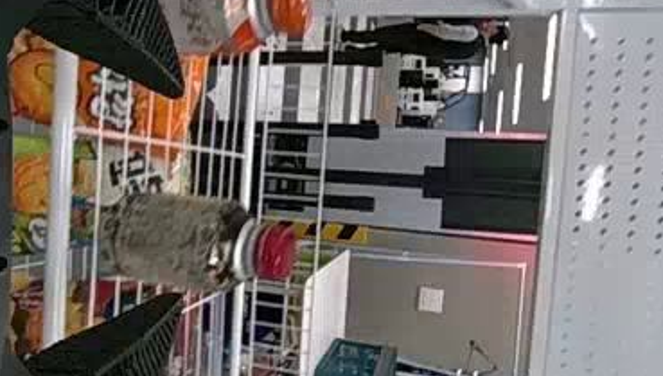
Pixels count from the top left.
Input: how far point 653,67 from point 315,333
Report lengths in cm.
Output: That's roughly 114.1 centimetres.
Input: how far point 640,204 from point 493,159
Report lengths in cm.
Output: That's roughly 102.6 centimetres.
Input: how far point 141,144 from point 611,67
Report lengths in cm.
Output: That's roughly 52.9 centimetres.
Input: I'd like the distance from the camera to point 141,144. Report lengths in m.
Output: Depth: 0.480 metres.
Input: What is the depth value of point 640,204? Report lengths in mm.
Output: I'd estimate 380 millimetres.
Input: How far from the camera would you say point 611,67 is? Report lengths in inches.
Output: Roughly 15.2 inches.
